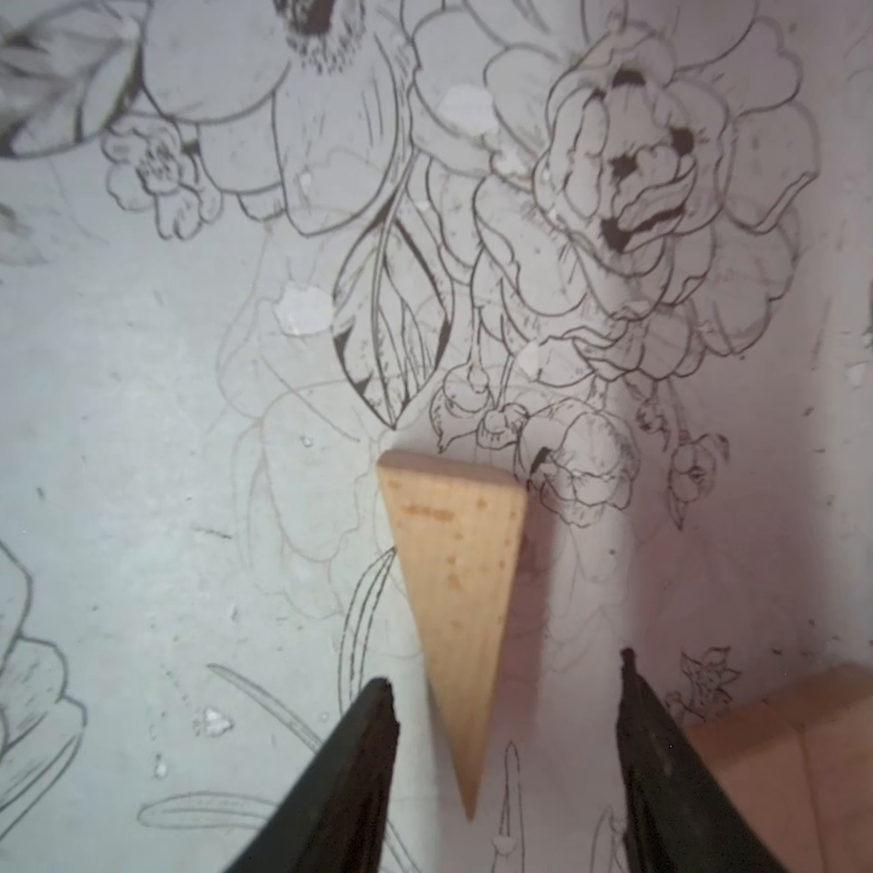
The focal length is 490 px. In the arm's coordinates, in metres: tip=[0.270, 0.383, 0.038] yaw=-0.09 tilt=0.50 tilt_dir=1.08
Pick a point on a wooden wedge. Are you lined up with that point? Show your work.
Wooden wedge: at (463, 576)
Spot straight below the gripper: (509, 707)
Gap right in the image ≈ -0.010 m
Gap up in the image ≈ 0.026 m
Image right, in the arm's axes = (cos(yaw), sin(yaw)) = (cos(-0.09), sin(-0.09)) = (0.996, -0.090)
Image up, in the arm's axes = (-sin(yaw), cos(yaw)) = (0.090, 0.996)
Move = gap right × image right + gap up × image up = -0.010 × (0.996, -0.090) + 0.026 × (0.090, 0.996) = (-0.008, 0.027) m
Goal = tip + move = (0.270, 0.383) + (-0.008, 0.027) = (0.262, 0.410) m
Length of the move = √((-0.008)² + 0.027²) = 0.028 m
Lined up (within 0.02 m)? 0.028 ≥ 0.02, so no
